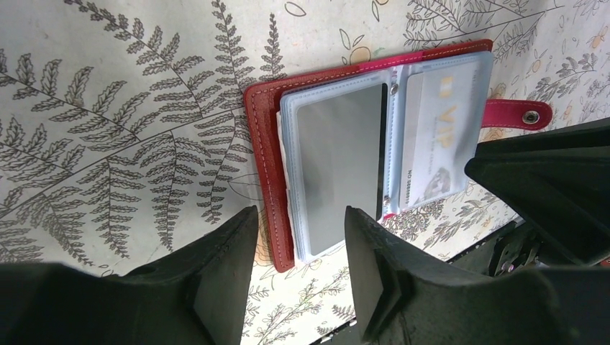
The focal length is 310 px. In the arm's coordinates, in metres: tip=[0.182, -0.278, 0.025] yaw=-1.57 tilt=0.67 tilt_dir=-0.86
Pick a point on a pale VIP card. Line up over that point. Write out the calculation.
Pale VIP card: at (439, 147)
Spot straight below the gripper: (295, 208)
Offset right in the picture ≈ 0.102 m
Offset up in the picture ≈ 0.014 m
Picture right, in the arm's axes = (cos(yaw), sin(yaw)) = (cos(-1.57), sin(-1.57)) = (0.001, -1.000)
Picture up, in the arm's axes = (-sin(yaw), cos(yaw)) = (1.000, 0.001)
Move = offset right * picture right + offset up * picture up = 0.102 * (0.001, -1.000) + 0.014 * (1.000, 0.001) = (0.014, -0.102) m
Target = tip + move = (0.182, -0.278) + (0.014, -0.102) = (0.196, -0.380) m
Distance to move = sqrt(0.014^2 + (-0.102)^2) = 0.103 m
Lined up before moving (within 0.02 m)? 0.103 >= 0.02, so no
